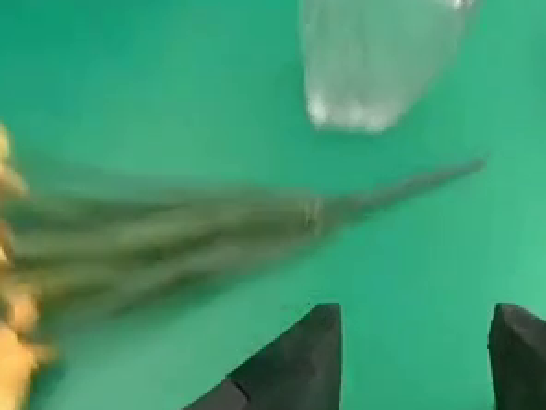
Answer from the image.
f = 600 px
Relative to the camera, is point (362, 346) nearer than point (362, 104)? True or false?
True.
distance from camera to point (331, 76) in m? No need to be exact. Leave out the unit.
0.28
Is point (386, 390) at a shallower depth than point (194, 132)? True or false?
True.
